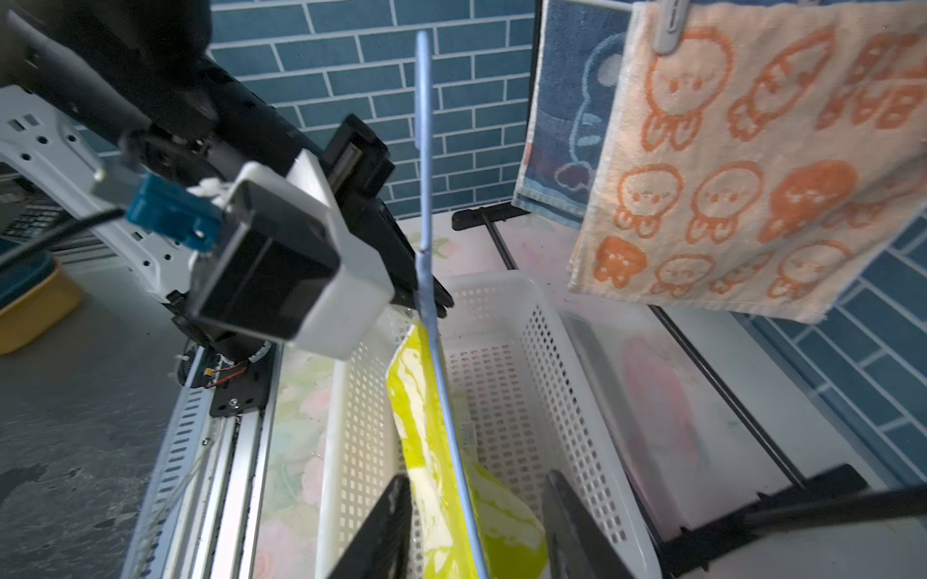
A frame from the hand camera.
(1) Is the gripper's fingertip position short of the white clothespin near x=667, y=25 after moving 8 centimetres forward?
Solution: Yes.
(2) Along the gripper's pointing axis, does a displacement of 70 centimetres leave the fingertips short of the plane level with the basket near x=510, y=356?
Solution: No.
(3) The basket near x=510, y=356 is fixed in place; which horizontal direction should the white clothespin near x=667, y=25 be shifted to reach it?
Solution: Left.
